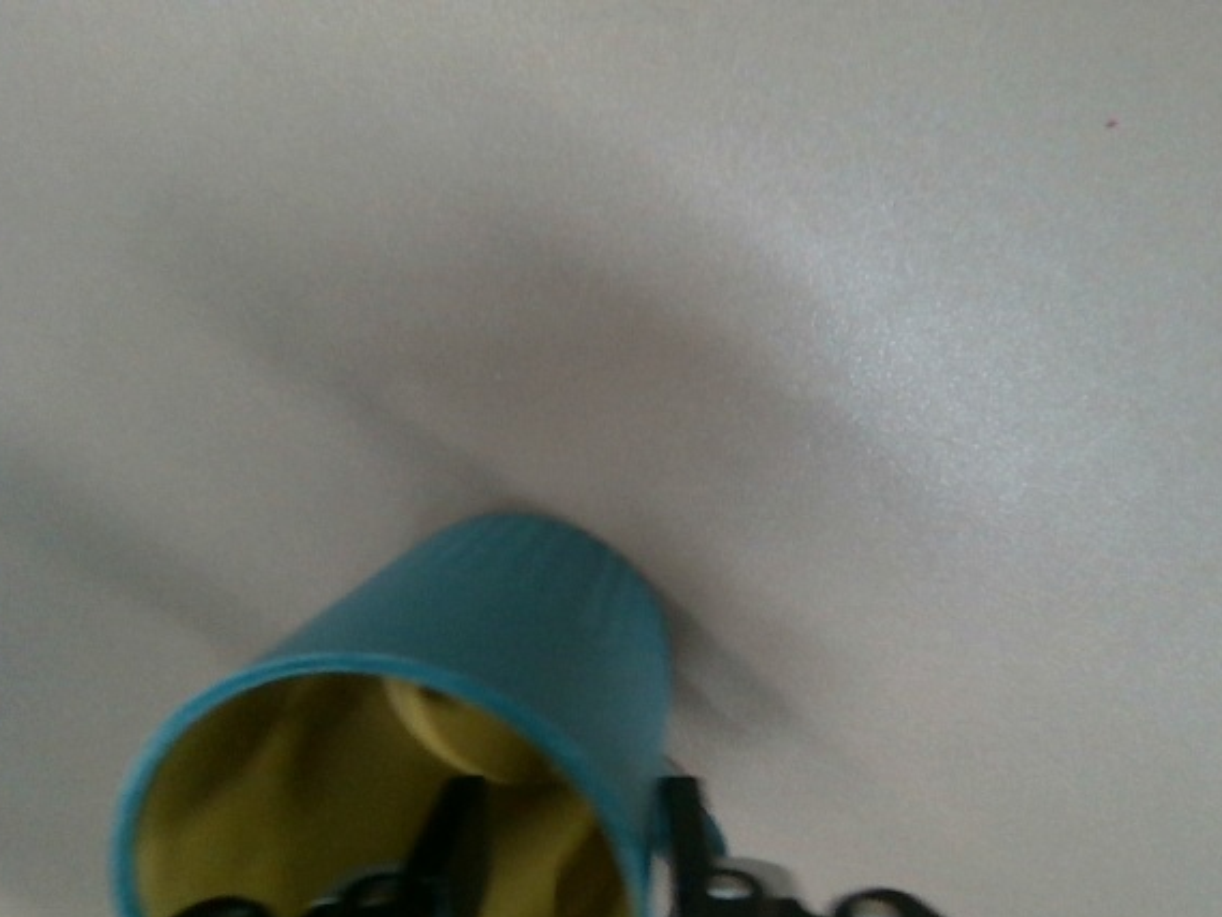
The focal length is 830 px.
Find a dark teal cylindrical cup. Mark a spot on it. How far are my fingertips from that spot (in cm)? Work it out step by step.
Where the fingertips would meet: pixel (571, 821), depth ≈ 16.4 cm
Dark teal cylindrical cup: pixel (507, 634), depth ≈ 13.6 cm
Forward = object depth - fingertip depth = 13.6 - 16.4 = -2.8 cm
Right of the fingertips ≈ -0.9 cm
Down from the fingertips ≈ -4.1 cm
Distance = √(forward² + right² + down²) = √((-2.8)² + (-0.9)² + (-4.1)²) = 5.0 cm
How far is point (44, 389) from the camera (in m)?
0.207
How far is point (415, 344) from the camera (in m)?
0.194
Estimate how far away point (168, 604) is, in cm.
21.8
